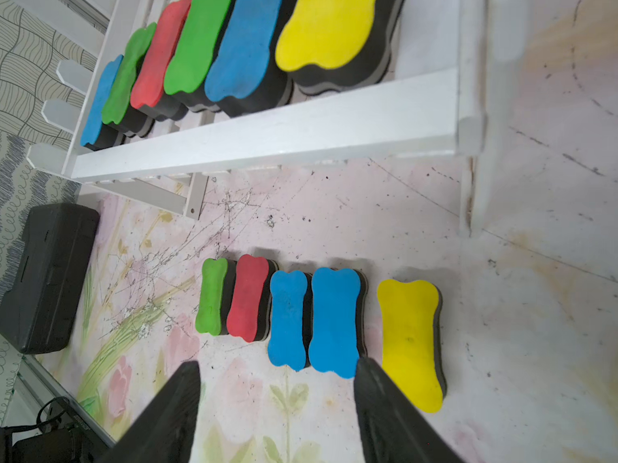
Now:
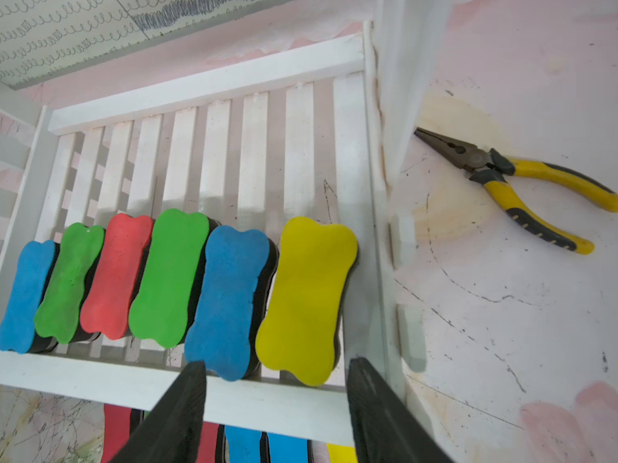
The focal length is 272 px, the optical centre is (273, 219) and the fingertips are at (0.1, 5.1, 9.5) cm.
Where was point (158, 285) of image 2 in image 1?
[190, 41]
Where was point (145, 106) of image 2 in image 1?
out of view
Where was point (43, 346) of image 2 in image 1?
[113, 140]
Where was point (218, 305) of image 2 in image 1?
[242, 32]
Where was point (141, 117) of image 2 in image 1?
out of view
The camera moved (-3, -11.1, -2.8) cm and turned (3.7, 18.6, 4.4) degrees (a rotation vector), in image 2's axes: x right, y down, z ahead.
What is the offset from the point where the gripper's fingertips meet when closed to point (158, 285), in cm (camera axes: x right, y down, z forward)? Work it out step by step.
Same point in image 1: (190, 41)
Lens distortion: small
Corrected for the turn = (190, 41) rotated by (-3.7, -18.6, -4.4) degrees = (69, 47)
Disparity in y = 47 - 285 = -238 px
Pixels from centre = 47 - 219 = -172 px
Depth = (focal length · move down - pixels from centre · move ahead) / disparity = (272 · (-11.1) - (-172) · (-2.8)) / (-238) = (-3019.2 - 481.6) / (-238) = -3500.8 / (-238) = 14.7 cm
Right of the camera ≈ -6.3 cm
Down from the camera ≈ 3.3 cm
Offset = (right, down, depth) - fingertips = (-6.3, 3.3, 14.7) - (0.1, 5.1, 9.5) = (-6.4, -1.8, 5.2) cm
If I closed now, would that point be between the fingertips? no
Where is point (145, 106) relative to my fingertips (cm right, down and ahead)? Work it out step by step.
Same point in image 1: out of view, so can't triangulate
Depth ≈ 21.7 cm
Right of the camera ≈ -10.3 cm
Down from the camera ≈ -8.4 cm
Offset = (right, down, depth) - fingertips = (-10.3, -8.4, 21.7) - (0.1, 5.1, 9.5) = (-10.4, -13.5, 12.2) cm
If I closed now, would that point be between the fingertips? no
